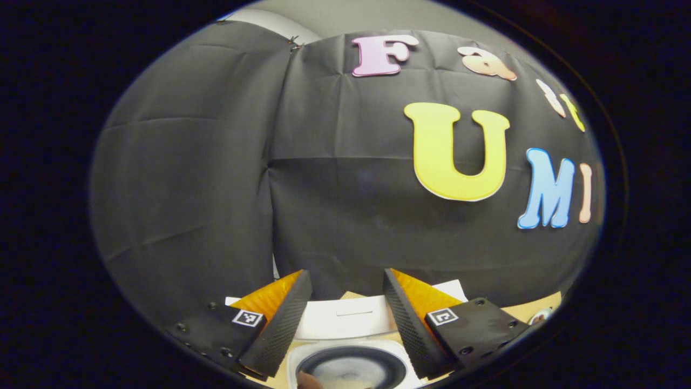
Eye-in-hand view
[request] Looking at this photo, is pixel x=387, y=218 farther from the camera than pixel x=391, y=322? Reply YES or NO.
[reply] YES
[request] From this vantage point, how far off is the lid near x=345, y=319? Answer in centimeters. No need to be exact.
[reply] Approximately 10 centimeters
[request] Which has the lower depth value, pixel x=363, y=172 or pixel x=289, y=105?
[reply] Pixel x=363, y=172
